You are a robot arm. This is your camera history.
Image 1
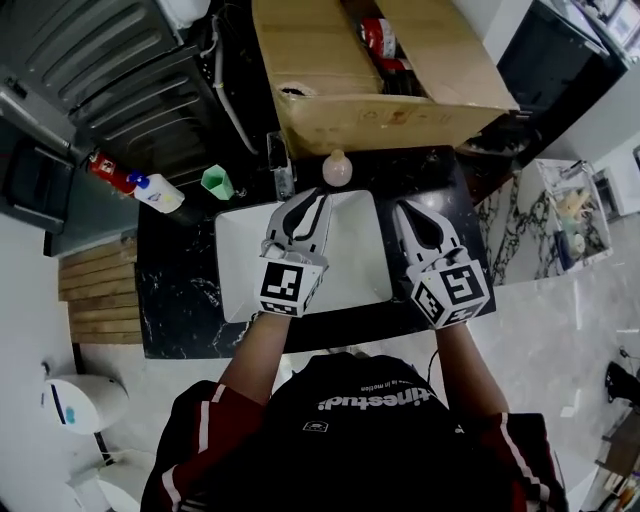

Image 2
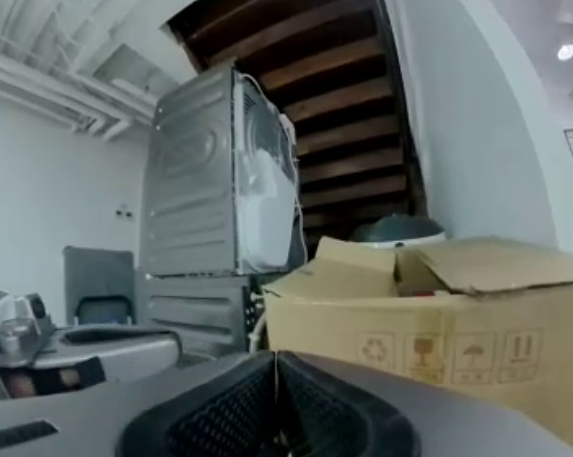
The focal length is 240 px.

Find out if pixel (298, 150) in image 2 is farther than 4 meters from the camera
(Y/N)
N

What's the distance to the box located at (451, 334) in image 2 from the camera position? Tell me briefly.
About 0.24 meters from the camera.

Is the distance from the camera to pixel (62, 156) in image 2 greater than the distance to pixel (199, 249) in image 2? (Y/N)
Y

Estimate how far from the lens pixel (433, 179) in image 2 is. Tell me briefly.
It's 1.60 meters away.

